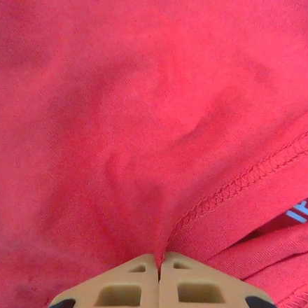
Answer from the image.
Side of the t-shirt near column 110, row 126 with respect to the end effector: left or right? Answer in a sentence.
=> To grasp the t-shirt near column 110, row 126, the jaws have to slide left.
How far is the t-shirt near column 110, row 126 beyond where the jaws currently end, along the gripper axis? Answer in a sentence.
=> Measured along the approach axis, the fingertips are short of the t-shirt near column 110, row 126 by 1.2 inches.
